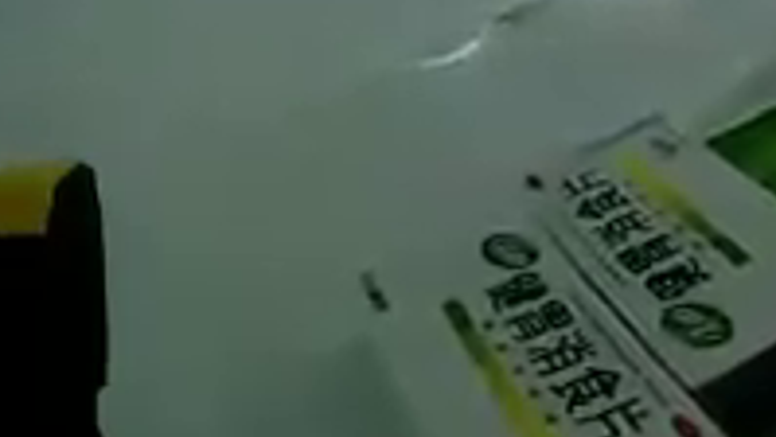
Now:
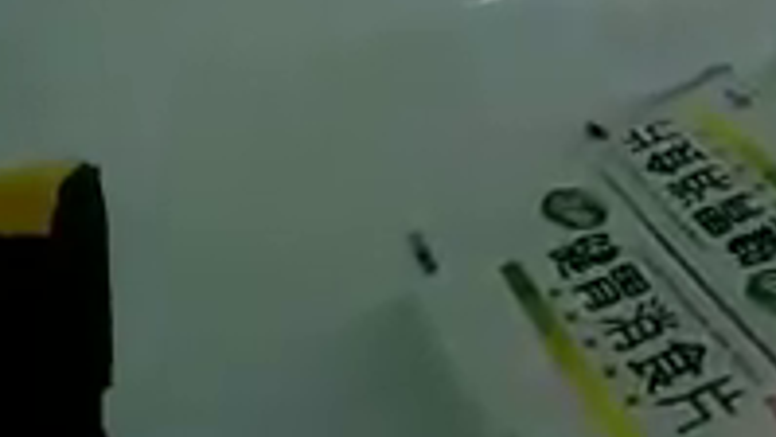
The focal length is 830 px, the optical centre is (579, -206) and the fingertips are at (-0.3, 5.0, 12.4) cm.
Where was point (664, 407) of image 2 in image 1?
[580, 425]
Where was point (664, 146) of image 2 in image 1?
[594, 193]
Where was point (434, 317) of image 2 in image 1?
[387, 354]
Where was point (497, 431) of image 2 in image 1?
out of view
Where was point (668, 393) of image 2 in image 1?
[584, 413]
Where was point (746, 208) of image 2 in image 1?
[665, 249]
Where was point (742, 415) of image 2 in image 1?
[648, 433]
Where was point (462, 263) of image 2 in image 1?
[409, 301]
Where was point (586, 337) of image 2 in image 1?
[515, 364]
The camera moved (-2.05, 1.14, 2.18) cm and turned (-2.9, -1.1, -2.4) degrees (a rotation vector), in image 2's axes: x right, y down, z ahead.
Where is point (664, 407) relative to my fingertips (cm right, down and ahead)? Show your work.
Match in image 1: (580, 425)
Lens distortion: too large to triangulate
Depth ≈ 13.7 cm
Right of the camera ≈ 1.8 cm
Down from the camera ≈ 12.7 cm
From the fingertips = (right, down, depth) - fingertips = (1.8, 12.7, 13.7) - (-0.3, 5.0, 12.4) = (2.1, 7.7, 1.3) cm
Between the fingers? no
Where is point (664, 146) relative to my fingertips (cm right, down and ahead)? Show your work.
Match in image 1: (594, 193)
Lens distortion: too large to triangulate
Depth ≈ 22.9 cm
Right of the camera ≈ 2.5 cm
Down from the camera ≈ 10.4 cm
From the fingertips = (right, down, depth) - fingertips = (2.5, 10.4, 22.9) - (-0.3, 5.0, 12.4) = (2.8, 5.4, 10.5) cm
Between the fingers? no
